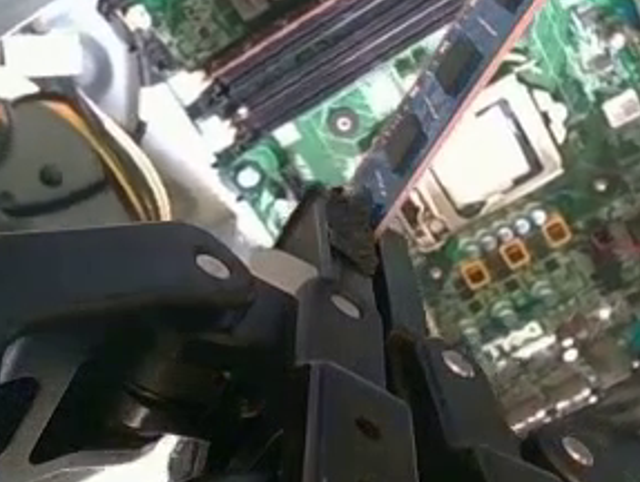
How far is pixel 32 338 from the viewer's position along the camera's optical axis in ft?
0.28

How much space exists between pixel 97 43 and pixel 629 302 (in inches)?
9.60

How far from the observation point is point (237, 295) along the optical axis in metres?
0.11

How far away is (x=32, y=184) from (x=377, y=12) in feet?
0.51

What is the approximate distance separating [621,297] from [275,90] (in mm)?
172

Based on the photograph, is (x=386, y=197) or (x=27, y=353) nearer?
(x=27, y=353)

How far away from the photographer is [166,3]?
32.6 cm

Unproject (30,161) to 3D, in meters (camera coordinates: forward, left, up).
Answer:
(0.359, 0.118, 0.032)

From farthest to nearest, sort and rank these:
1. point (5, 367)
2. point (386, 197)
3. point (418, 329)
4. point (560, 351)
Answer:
point (560, 351)
point (386, 197)
point (418, 329)
point (5, 367)

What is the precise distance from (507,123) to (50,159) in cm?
18.2

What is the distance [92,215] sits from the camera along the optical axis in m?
0.37

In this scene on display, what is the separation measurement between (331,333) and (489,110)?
0.785 ft

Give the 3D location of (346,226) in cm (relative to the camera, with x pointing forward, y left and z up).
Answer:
(15.2, -0.5, 0.2)

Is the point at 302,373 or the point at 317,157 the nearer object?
the point at 302,373

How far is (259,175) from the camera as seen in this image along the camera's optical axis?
1.157 ft

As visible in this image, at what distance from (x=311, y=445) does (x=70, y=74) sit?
0.28 metres

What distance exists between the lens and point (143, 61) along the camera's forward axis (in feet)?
1.09

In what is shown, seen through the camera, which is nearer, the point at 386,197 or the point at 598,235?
the point at 386,197

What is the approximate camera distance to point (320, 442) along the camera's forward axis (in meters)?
0.08

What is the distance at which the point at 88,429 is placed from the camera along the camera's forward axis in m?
0.10

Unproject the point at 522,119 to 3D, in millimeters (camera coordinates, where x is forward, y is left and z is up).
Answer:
(338, -77, 46)

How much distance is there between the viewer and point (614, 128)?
34.5cm

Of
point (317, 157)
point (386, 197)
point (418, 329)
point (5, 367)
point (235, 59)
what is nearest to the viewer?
point (5, 367)
